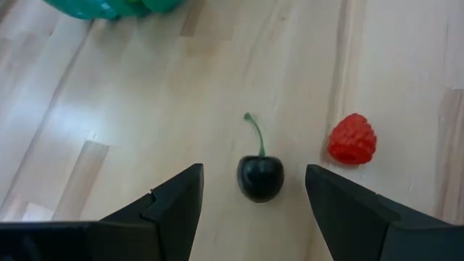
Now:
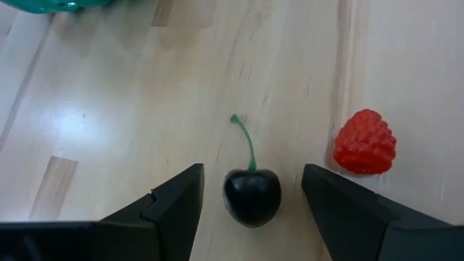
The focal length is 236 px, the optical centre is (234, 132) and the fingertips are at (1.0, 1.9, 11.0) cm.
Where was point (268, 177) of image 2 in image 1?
[274, 162]
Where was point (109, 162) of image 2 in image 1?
[137, 148]
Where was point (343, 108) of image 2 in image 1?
[337, 110]
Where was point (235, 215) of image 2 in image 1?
[246, 192]
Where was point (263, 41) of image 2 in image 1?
[275, 54]
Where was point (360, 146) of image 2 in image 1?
[348, 140]
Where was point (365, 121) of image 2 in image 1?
[353, 122]
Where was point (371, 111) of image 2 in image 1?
[359, 115]
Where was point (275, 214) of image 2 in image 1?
[278, 192]
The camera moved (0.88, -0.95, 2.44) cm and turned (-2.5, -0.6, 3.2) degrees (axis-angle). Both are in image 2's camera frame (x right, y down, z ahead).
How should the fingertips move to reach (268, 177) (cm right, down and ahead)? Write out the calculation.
Match in image 1: (274, 162)
Lens distortion: small
With the camera's turn undone = (274, 162) rotated by (2.5, 0.6, -3.2) degrees = (278, 149)
Disparity in y = 149 - 177 = -28 px
Pixels from centre = 149 - 132 = 17 px
Depth = (focal length * move down - pixels from centre * move ahead) / disparity = (236 * (-0.95) - 17 * 2.44) / (-28) = (-224.2 - 41.48) / (-28) = -265.68 / (-28) = 9.5 cm
Right of the camera = (x - centre x) * depth / focal length = (268 - 234) * 9.5 / 236 = 1.4 cm
Down from the camera = (y - centre y) * depth / focal length = (177 - 132) * 9.5 / 236 = 1.8 cm
From the fingertips = (right, down, depth) - fingertips = (1.4, 1.8, 9.5) - (1.0, 1.9, 11.0) = (0.4, -0.1, -1.5) cm
Would the fingertips close on that exact spot? yes
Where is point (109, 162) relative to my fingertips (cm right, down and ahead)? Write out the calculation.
Match in image 1: (137, 148)
Lens distortion: small
With the camera's turn undone = (137, 148) rotated by (2.5, 0.6, -3.2) degrees = (141, 143)
Disparity in x = 141 - 109 = 32 px
Pixels from centre = 141 - 234 = -93 px
Depth = (focal length * move right - pixels from centre * move ahead) / disparity = (236 * 0.88 - (-93) * 2.44) / 32 = (207.68 - (-226.92)) / 32 = 434.6 / 32 = 13.6 cm
Right of the camera = (x - centre x) * depth / focal length = (109 - 234) * 13.6 / 236 = -7.2 cm
Down from the camera = (y - centre y) * depth / focal length = (162 - 132) * 13.6 / 236 = 1.7 cm
From the fingertips = (right, down, depth) - fingertips = (-7.2, 1.7, 13.6) - (1.0, 1.9, 11.0) = (-8.2, -0.2, 2.6) cm
Would the fingertips close on that exact spot? no
